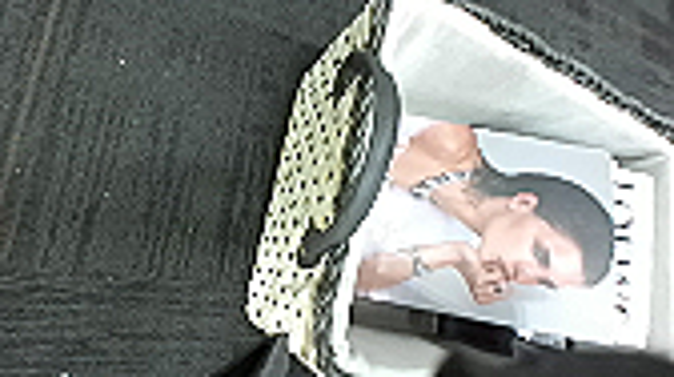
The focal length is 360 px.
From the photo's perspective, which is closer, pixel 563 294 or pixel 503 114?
pixel 563 294

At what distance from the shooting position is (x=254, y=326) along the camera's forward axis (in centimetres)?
35.1

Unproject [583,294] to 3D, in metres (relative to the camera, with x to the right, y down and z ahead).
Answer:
(0.214, 0.082, 0.305)

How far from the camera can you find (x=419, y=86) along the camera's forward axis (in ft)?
1.189

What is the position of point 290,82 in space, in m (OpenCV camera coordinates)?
(-0.047, -0.131, 0.405)

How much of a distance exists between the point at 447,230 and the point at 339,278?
0.459 ft

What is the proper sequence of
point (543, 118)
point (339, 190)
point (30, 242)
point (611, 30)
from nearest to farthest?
point (339, 190) < point (30, 242) < point (543, 118) < point (611, 30)

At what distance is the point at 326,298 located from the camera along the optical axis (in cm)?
21.0

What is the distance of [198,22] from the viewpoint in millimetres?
372

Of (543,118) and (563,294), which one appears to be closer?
(563,294)

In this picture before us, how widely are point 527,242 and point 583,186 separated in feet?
0.260

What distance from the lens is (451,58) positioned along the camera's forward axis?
1.045 ft

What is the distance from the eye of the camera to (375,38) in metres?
0.255

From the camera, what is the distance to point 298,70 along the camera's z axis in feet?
1.347

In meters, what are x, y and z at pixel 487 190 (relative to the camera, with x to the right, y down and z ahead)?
(0.139, -0.007, 0.322)

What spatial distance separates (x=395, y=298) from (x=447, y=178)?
0.381ft

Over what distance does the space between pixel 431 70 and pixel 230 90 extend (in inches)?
7.96

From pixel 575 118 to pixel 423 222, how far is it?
8.02 inches

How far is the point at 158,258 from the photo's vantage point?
0.324 m

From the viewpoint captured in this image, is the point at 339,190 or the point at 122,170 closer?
the point at 339,190

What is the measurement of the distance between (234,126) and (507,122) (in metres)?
0.294

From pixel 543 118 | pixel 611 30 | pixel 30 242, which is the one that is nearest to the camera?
pixel 30 242

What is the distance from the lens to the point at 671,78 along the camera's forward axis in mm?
761
